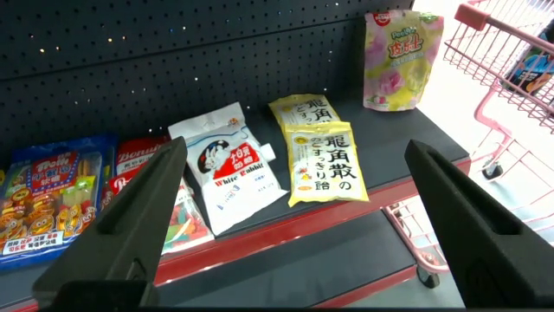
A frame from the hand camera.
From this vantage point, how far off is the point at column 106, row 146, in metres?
0.540m.
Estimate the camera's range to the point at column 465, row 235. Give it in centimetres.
8.7cm.
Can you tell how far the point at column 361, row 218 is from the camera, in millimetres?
894mm.
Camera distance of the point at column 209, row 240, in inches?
17.1in.
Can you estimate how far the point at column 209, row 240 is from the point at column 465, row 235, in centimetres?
39.5cm.
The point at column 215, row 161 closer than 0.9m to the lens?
Yep.
